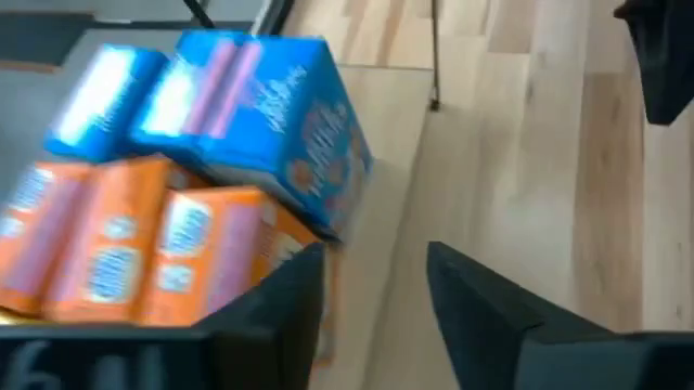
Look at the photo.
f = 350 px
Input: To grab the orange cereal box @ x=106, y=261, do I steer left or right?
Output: Left
